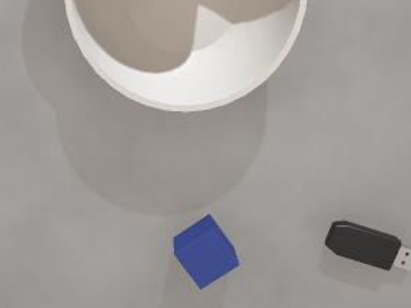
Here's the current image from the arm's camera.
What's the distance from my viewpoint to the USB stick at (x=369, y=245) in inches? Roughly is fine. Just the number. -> 12
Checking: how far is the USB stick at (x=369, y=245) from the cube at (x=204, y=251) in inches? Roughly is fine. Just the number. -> 4
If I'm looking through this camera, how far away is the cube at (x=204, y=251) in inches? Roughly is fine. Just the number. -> 11
